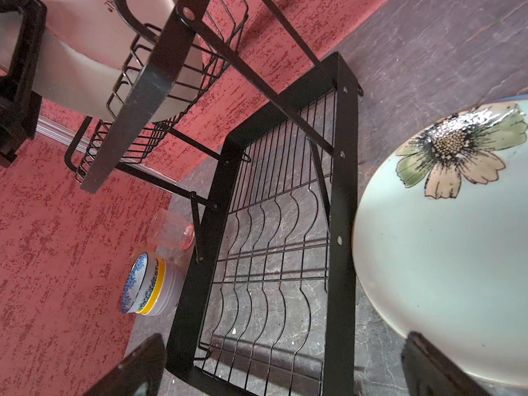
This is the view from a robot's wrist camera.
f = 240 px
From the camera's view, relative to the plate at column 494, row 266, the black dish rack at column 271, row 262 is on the left.
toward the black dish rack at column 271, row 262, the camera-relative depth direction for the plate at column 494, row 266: farther
